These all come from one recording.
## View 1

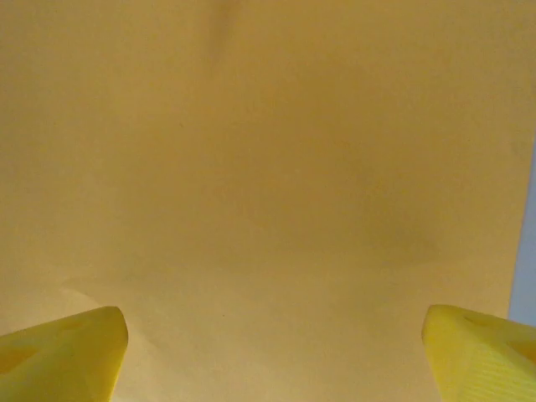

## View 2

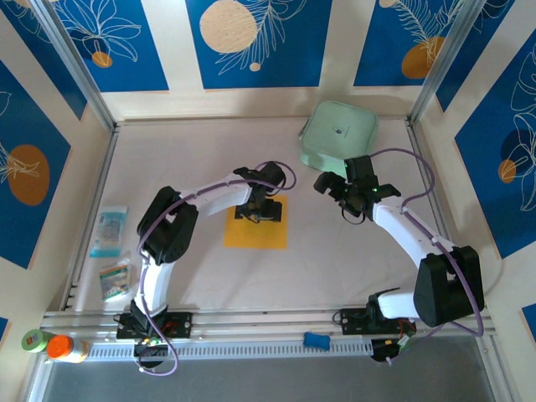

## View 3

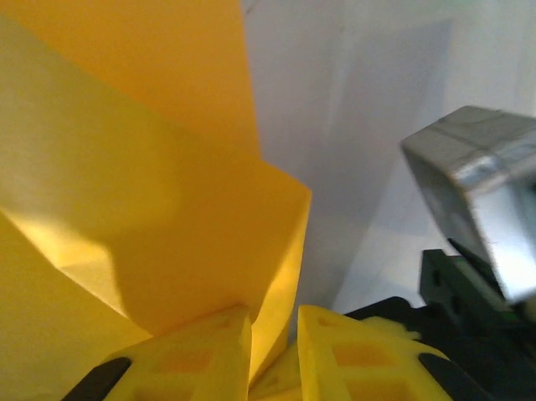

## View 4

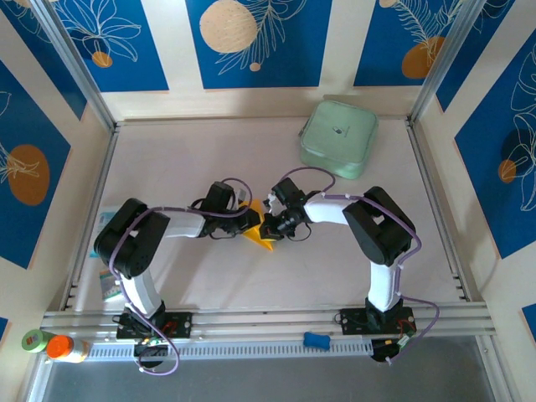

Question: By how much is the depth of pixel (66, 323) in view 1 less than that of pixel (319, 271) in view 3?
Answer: 62 millimeters.

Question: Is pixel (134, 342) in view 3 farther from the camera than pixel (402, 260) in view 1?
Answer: No.

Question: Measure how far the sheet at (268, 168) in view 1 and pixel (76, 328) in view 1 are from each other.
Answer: 65 millimeters.

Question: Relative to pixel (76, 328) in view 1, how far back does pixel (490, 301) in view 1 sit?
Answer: 41 millimeters.

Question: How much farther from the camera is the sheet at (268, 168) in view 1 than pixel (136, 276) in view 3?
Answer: 23 millimeters.

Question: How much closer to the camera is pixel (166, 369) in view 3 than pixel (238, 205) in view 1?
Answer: 43 millimeters.

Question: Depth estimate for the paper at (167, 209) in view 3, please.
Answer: 82 millimeters.

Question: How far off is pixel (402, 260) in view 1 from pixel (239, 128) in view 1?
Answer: 70 millimeters.

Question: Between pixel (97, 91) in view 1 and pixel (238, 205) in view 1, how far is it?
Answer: 52 millimeters.

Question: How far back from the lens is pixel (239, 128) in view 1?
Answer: 97 millimeters.

